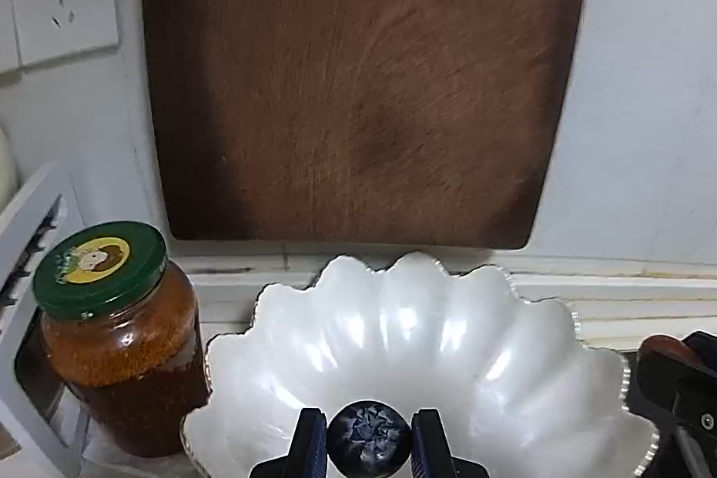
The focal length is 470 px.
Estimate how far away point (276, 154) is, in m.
0.29
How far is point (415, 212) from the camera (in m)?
0.32
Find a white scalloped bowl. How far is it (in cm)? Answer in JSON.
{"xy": [529, 402], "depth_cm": 33.5}
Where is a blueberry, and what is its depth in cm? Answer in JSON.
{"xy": [366, 437], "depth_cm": 11.6}
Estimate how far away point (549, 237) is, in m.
0.38
